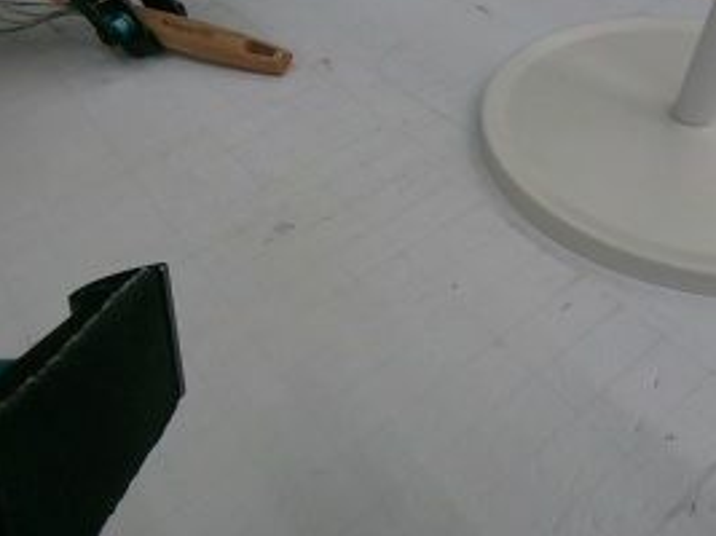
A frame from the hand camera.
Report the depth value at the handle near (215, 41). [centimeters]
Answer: About 35.9 cm.
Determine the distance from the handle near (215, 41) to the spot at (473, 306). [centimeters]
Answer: About 24.1 cm.
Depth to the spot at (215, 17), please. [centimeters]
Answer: About 41.6 cm.
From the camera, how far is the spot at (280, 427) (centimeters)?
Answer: About 20.3 cm.
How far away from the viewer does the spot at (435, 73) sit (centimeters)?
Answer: About 34.1 cm.
